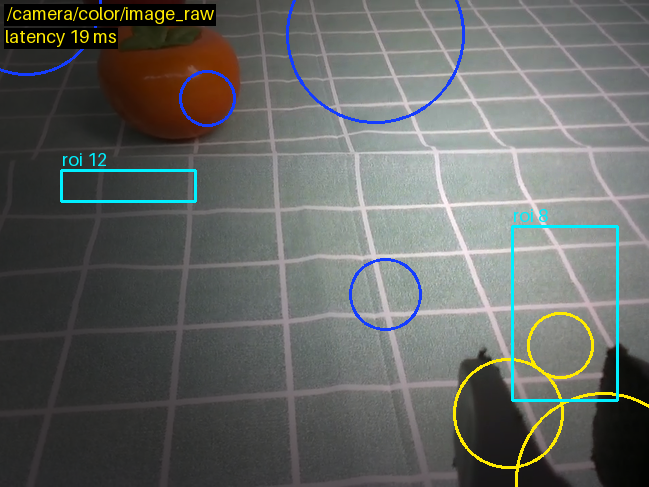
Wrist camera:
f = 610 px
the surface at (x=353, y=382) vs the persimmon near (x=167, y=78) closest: The surface at (x=353, y=382)
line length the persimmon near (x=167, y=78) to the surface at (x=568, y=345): 24.9 cm
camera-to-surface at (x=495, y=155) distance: 37.8 cm
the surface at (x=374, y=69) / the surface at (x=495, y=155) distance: 13.4 cm
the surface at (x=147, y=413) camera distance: 24.1 cm
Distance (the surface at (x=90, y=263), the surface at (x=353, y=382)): 14.6 cm
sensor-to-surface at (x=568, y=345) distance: 27.0 cm
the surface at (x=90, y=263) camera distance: 30.3 cm
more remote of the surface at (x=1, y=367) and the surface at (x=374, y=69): The surface at (x=374, y=69)
